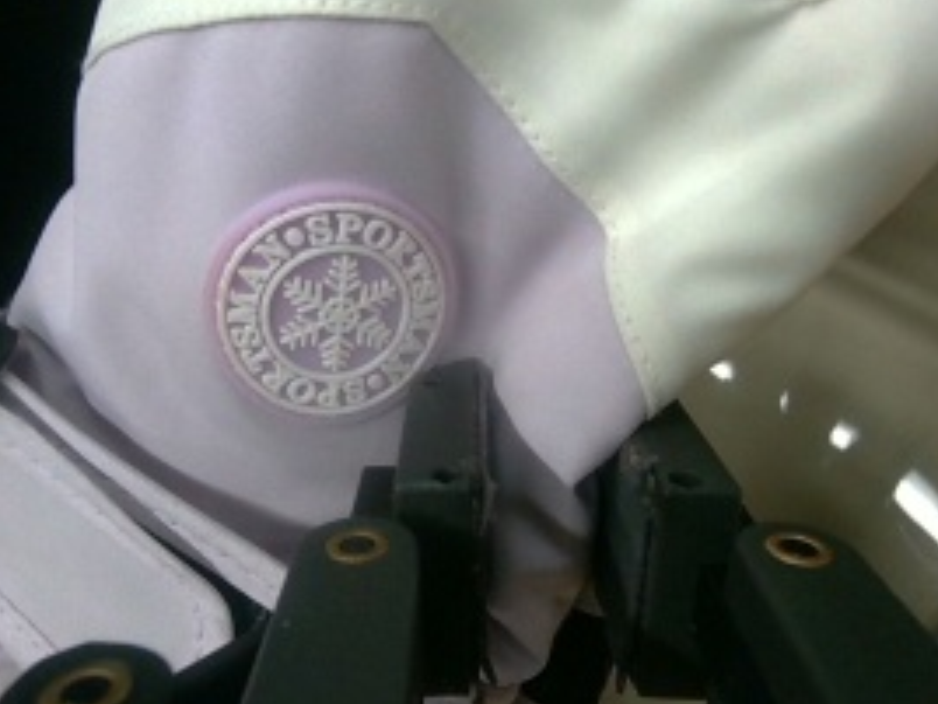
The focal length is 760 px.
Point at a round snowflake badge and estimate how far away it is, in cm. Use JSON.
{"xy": [330, 288], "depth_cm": 8.9}
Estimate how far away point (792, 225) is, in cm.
7.9
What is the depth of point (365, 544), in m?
0.074
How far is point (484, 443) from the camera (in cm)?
9.6
